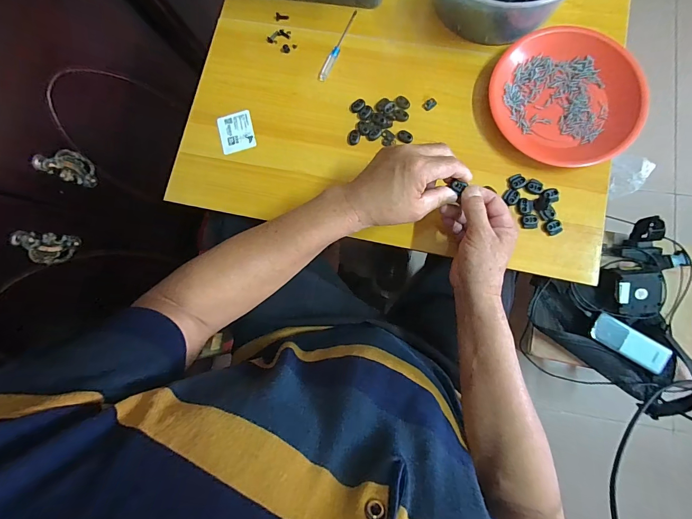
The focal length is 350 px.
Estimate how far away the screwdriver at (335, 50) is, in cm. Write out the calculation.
Edge pixels: (356, 10), (320, 81)
Physical size across the line of sight ≈ 11.8 cm
Size in pixels = sqrt((356 - 320)^2 + (81 - 10)^2) = 80 px
Distance from the camera = focal length * physical size / size in pixels = 350 * 11.8 / 80 = 51.6 cm
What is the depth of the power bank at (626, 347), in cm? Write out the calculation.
Edge pixels: (594, 323), (667, 365)
Physical size across the line of sight ≈ 15.2 cm
Size in pixels = sqrt((667 - 594)^2 + (365 - 323)^2) = 84 px
Distance from the camera = focal length * physical size / size in pixels = 350 * 15.2 / 84 = 63.3 cm
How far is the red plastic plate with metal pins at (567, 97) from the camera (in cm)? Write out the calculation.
Edge pixels: (487, 97), (649, 97)
Physical size across the line of sight ≈ 21.5 cm
Size in pixels = 649 - 487 = 162 px
Distance from the camera = focal length * physical size / size in pixels = 350 * 21.5 / 162 = 46.5 cm
